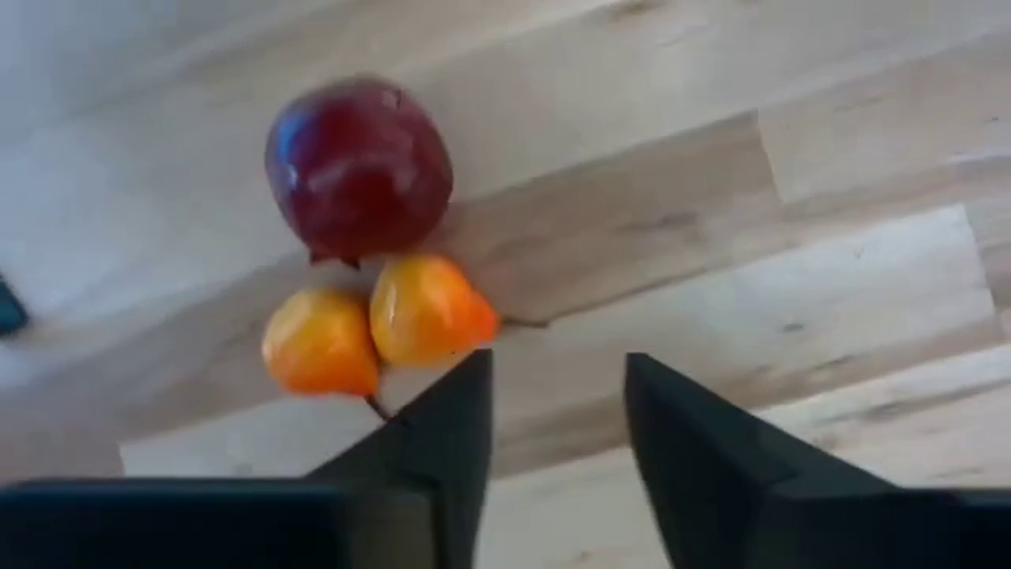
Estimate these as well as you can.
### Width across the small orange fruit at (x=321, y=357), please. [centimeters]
3.0 centimeters

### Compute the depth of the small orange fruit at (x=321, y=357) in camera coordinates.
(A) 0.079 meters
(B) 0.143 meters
B

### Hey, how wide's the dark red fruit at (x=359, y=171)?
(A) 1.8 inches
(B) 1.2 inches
A

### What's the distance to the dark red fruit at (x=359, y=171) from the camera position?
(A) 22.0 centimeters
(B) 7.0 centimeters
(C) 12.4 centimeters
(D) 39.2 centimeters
C

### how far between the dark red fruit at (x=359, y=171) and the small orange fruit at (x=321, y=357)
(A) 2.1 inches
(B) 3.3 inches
A

